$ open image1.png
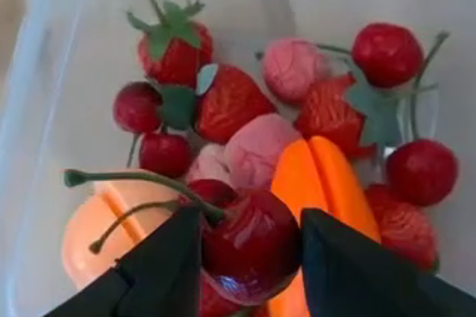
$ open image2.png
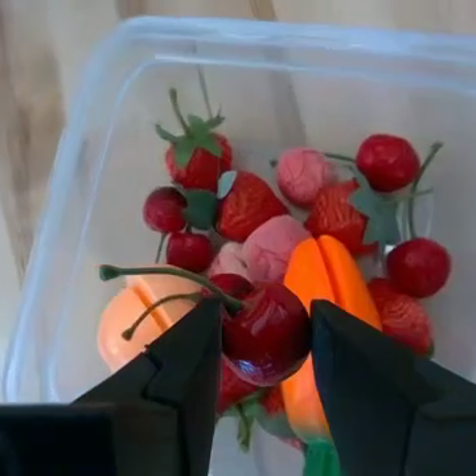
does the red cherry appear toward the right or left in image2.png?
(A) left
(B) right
(B) right
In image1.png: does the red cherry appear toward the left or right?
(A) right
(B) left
(A) right
